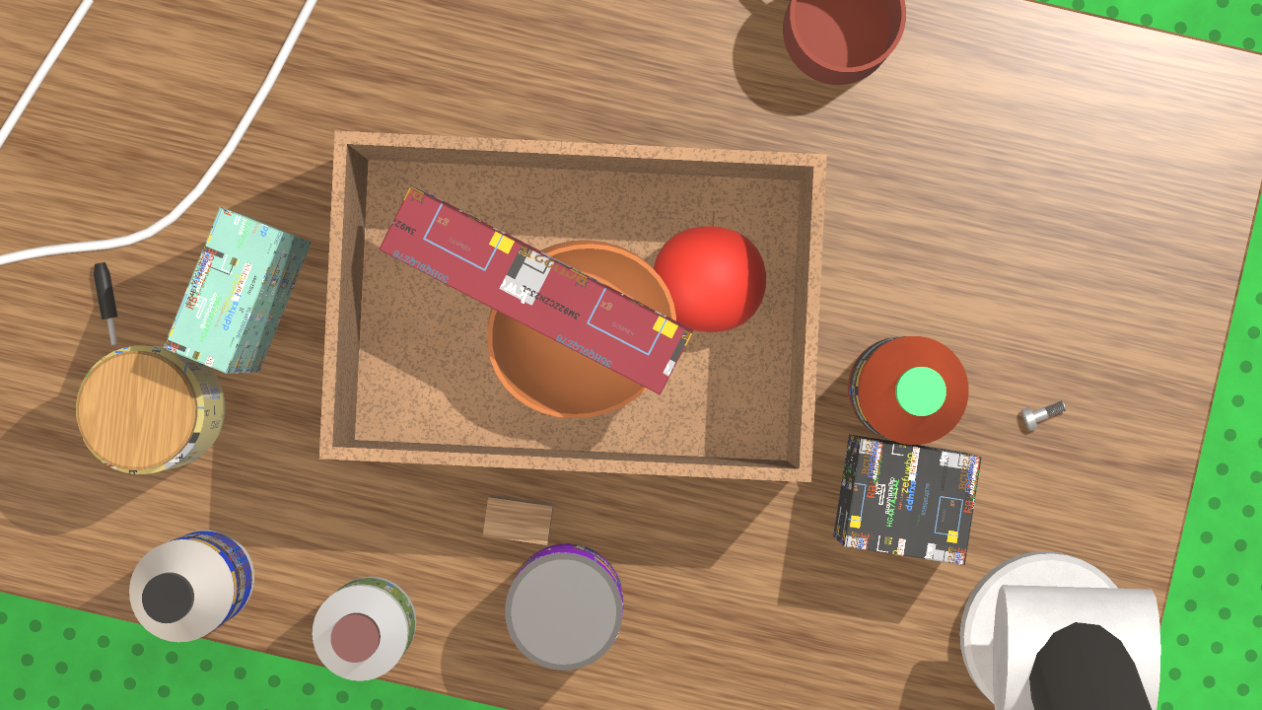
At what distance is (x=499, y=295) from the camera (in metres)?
2.081

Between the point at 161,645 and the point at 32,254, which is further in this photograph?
the point at 161,645

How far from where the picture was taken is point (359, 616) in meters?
2.093

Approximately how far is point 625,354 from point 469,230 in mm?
123

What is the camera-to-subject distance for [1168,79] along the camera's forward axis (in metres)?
2.221

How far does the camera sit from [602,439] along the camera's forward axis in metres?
2.218

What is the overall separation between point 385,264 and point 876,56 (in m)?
0.351

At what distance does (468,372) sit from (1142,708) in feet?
1.752

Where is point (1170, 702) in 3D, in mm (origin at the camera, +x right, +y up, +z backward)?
(487, -314, -3042)

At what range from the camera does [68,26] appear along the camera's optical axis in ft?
7.269

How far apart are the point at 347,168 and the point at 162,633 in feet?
1.013

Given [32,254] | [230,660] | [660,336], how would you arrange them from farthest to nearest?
[230,660] → [32,254] → [660,336]

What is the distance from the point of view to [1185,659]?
3042 mm

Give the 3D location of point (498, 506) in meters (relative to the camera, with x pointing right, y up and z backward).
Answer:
(-0.086, -0.098, -2.183)

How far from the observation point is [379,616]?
2114 millimetres

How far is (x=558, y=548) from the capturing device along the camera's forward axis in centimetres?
216.1
